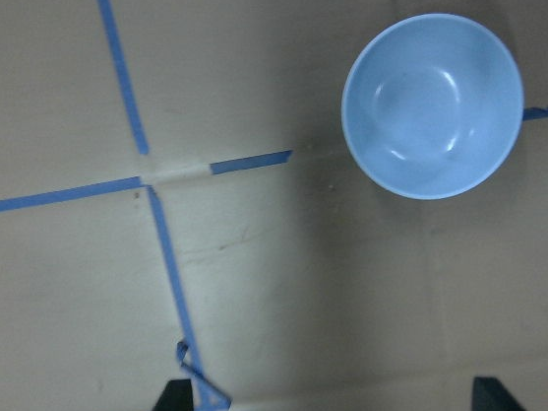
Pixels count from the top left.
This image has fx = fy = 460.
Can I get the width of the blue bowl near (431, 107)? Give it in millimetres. 135 millimetres
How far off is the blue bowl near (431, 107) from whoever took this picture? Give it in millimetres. 388 millimetres
